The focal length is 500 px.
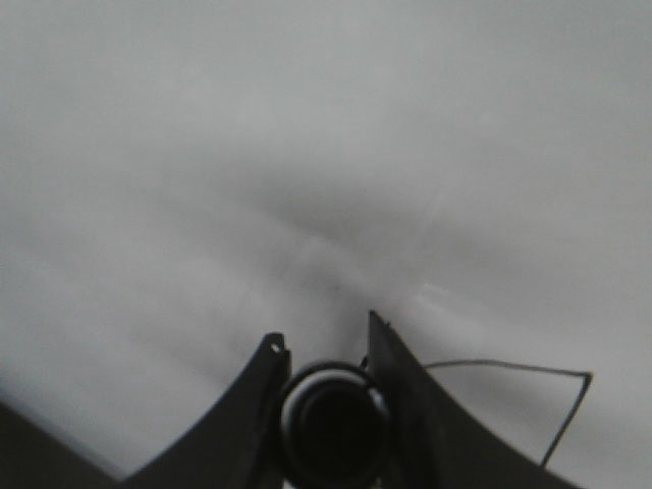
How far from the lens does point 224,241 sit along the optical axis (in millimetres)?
210

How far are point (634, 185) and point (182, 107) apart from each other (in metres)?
0.159

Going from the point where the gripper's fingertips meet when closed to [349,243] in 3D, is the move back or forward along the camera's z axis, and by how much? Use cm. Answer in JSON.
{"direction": "forward", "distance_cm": 7.0}

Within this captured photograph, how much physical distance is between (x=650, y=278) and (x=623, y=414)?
0.050m

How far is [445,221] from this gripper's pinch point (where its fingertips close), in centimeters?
7.6

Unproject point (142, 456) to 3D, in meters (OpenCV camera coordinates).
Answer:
(-0.085, 0.105, 0.237)

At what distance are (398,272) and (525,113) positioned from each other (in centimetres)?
6.8

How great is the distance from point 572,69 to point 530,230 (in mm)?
52

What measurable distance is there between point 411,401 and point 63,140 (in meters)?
0.205

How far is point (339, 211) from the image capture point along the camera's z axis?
18.3 cm

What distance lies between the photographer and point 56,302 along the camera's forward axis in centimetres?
25.6

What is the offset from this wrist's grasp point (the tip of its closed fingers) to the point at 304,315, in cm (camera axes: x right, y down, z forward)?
(-1.1, 0.3, 9.4)

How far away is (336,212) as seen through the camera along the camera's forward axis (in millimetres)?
183

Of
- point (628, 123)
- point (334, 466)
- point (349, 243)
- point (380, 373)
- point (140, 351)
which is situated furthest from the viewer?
point (140, 351)

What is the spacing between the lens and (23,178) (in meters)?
0.248

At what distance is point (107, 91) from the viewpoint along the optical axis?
0.672 ft

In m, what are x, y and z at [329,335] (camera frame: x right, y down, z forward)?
(0.003, 0.043, 0.209)

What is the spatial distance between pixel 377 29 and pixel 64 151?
0.150 metres

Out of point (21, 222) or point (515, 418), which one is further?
point (21, 222)

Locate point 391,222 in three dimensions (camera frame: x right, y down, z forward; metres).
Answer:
(0.024, -0.004, 0.178)

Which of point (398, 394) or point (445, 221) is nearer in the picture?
point (398, 394)

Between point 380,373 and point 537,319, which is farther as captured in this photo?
point 537,319

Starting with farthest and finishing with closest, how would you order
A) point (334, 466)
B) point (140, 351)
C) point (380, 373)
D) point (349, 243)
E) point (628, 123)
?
point (140, 351) → point (349, 243) → point (628, 123) → point (380, 373) → point (334, 466)

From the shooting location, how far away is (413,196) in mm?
174

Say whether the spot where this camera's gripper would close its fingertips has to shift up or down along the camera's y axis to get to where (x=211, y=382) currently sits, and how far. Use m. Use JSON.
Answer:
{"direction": "down", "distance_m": 0.038}

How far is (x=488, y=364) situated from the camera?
0.184 meters

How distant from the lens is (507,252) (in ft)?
0.545
